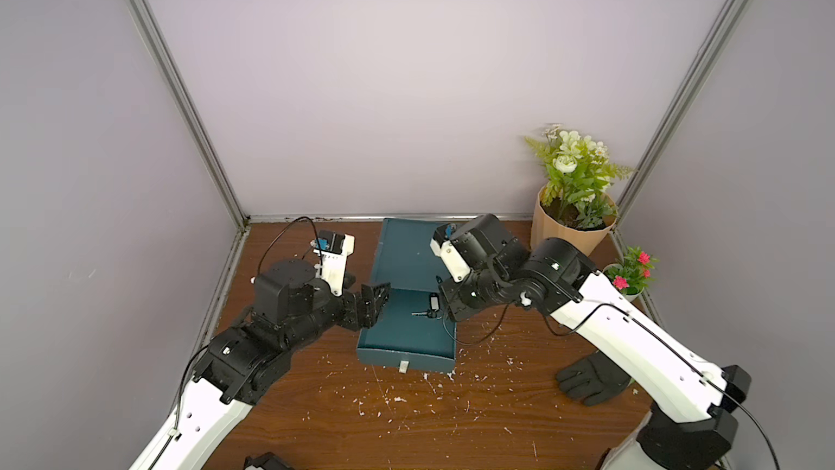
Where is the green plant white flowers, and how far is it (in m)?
(580, 170), 0.915 m
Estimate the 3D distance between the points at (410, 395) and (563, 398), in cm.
34.0
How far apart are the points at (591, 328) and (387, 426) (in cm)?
54.9
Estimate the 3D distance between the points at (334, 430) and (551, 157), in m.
0.799
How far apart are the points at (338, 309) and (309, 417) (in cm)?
41.4
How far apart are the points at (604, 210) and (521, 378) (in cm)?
46.4
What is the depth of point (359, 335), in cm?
75.0
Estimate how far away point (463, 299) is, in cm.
60.6
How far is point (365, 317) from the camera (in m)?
0.587
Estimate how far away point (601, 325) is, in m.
0.435
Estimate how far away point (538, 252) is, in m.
0.466
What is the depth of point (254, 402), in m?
0.467
